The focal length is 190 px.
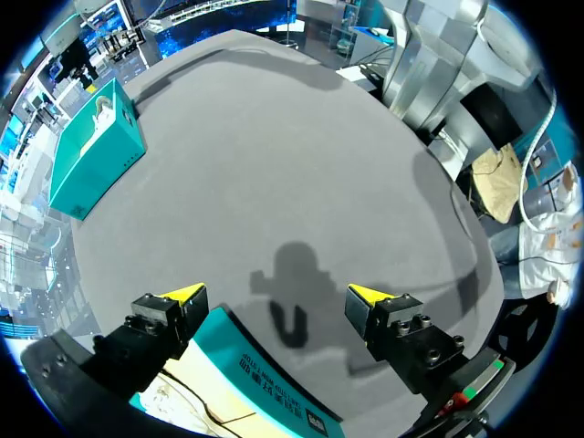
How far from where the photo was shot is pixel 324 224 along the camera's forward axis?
13.24 inches

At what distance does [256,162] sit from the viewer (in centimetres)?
36.7

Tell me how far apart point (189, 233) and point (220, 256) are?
0.251 ft

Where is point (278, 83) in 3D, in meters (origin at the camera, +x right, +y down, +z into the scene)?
(-0.021, -0.376, 0.443)

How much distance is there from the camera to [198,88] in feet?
1.448

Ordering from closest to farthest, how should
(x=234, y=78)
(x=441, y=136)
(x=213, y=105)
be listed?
(x=213, y=105) < (x=234, y=78) < (x=441, y=136)

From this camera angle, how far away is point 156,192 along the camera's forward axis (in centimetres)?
34.4

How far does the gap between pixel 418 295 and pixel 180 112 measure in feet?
2.354

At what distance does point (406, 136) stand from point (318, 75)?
1.029ft

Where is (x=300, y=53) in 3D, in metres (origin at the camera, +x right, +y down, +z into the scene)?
(0.052, -0.597, 0.507)

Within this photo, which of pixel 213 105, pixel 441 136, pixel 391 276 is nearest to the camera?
pixel 391 276

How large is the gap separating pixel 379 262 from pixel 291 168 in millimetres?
243

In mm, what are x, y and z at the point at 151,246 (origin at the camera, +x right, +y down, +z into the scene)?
(-268, 56, 312)

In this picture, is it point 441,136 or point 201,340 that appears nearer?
point 201,340

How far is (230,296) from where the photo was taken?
29.7 cm

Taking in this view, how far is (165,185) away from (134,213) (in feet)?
0.329

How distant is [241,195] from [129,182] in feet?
0.997

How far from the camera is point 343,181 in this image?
0.361m

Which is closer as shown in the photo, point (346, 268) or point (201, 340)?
point (201, 340)

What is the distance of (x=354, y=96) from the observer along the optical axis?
0.439 m

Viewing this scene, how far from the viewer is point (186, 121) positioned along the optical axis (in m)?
0.400

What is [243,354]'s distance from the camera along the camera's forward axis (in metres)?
0.217
